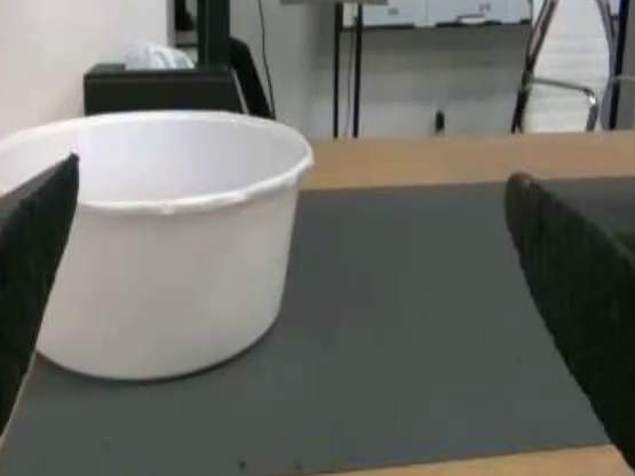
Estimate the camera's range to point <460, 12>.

Estimated at 296.9 cm.

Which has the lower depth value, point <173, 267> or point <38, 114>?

Closer: point <173, 267>

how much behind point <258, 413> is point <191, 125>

I'd say 16.7 cm.

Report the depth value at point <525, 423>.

Around 32.3 cm.

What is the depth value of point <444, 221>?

Maybe 58.9 cm.

